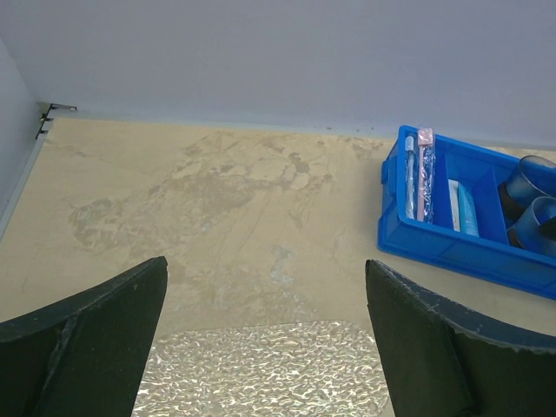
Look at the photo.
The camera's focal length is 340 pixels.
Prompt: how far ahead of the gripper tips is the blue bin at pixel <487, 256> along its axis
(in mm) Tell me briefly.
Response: Roughly 175 mm.

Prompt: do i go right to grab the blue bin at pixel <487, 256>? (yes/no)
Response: Yes

